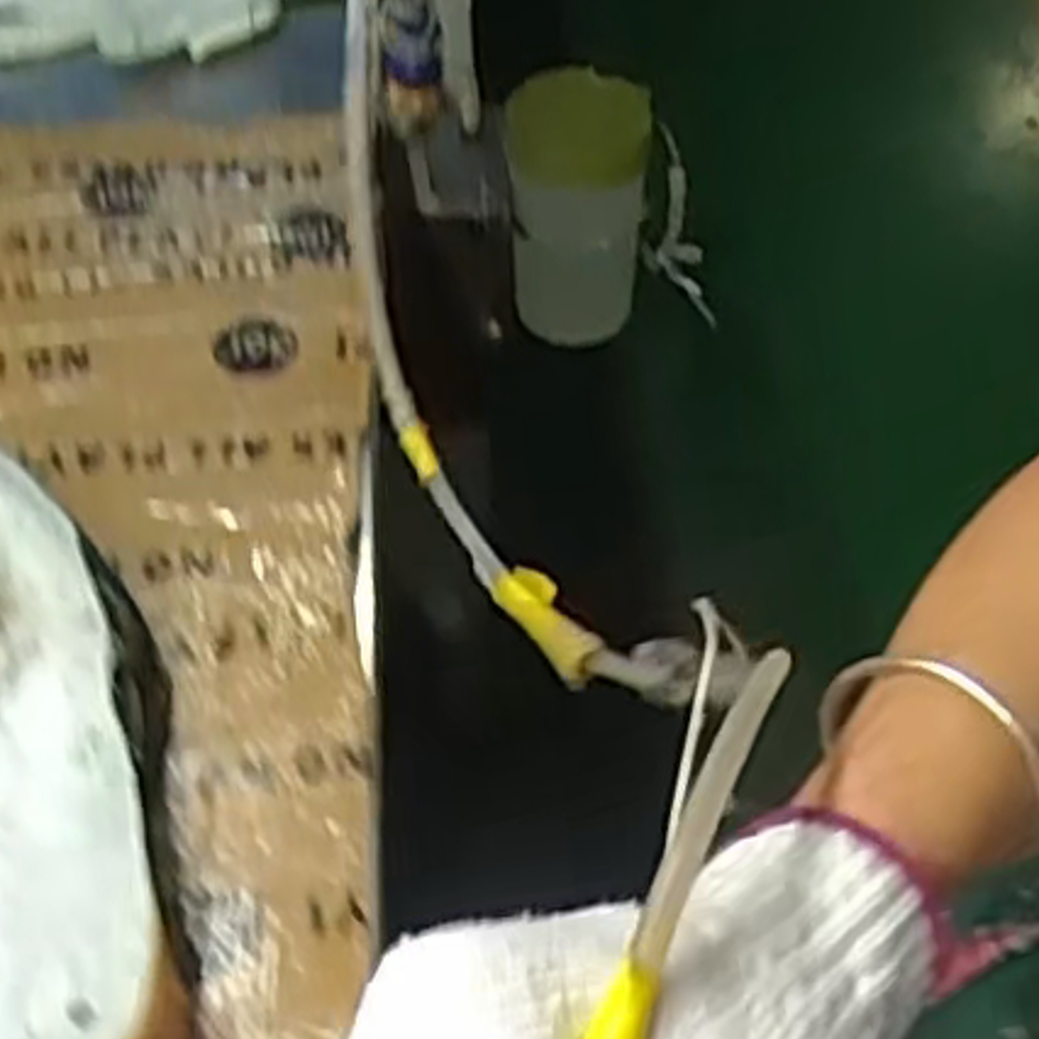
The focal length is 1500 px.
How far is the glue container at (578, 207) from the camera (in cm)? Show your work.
Edges: (578, 66), (578, 349)
Real size ≈ 15.4 cm
Size in pixels = 349 − 66 = 283 px
Distance from the camera = focal length × real size / size in pixels = 1500 × 15.4 / 283 = 81.6 cm
